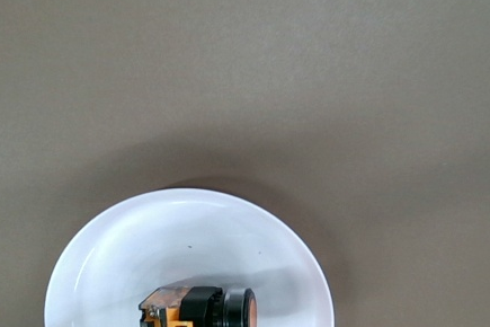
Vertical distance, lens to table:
0.27 m
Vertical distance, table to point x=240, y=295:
0.03 m
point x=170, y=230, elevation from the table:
0.00 m
